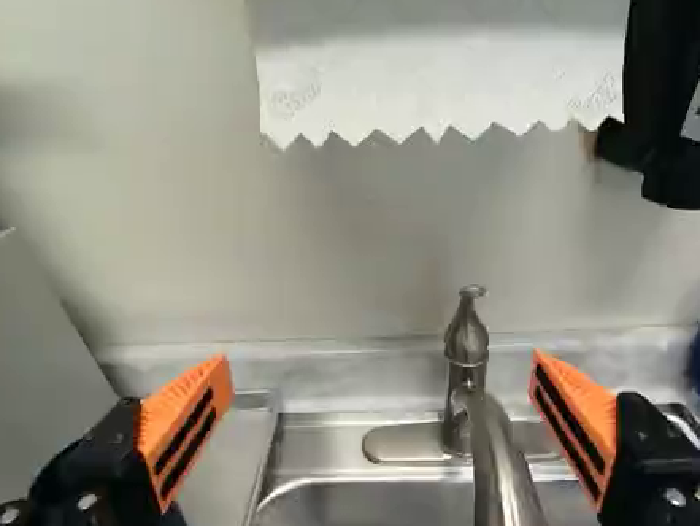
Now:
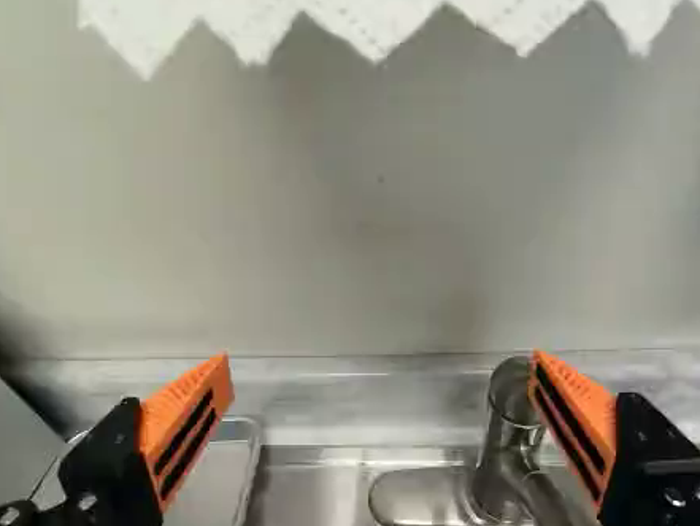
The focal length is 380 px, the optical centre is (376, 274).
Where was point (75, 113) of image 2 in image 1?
[171, 160]
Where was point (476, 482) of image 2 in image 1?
[445, 428]
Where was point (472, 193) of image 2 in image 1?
[431, 211]
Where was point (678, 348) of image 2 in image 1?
[597, 329]
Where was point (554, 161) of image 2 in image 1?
[484, 189]
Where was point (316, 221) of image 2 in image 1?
[326, 232]
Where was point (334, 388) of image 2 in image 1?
[336, 362]
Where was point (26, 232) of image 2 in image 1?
[120, 241]
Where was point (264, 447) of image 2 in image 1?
[281, 413]
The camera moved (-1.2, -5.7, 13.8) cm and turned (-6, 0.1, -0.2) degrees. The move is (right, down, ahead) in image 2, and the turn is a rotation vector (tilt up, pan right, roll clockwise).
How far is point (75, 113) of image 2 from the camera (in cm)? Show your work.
Match in image 1: (171, 160)
Lens distortion: small
With the camera's turn undone = (171, 160) rotated by (6, -0.1, 0.2) degrees = (163, 114)
Shift in x = 163 - 75 = 88 px
Pixels from centre = 163 - 376 = -213 px
Depth = (focal length * move right - pixels from centre * move ahead) / shift = (380 * (-1.2) - (-213) * 13.8) / 88 = (-456 - (-2939.4)) / 88 = 2483.4 / 88 = 28.2 cm
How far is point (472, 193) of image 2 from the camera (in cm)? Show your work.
Match in image 1: (431, 211)
Lens distortion: small
With the camera's turn undone = (431, 211) rotated by (6, -0.1, 0.2) degrees = (432, 169)
Shift in x = 432 - 472 = -40 px
Pixels from centre = 432 - 376 = 56 px
Depth = (focal length * move right - pixels from centre * move ahead) / shift = (380 * (-1.2) - 56 * 13.8) / (-40) = (-456 - 772.8) / (-40) = -1228.8 / (-40) = 30.7 cm
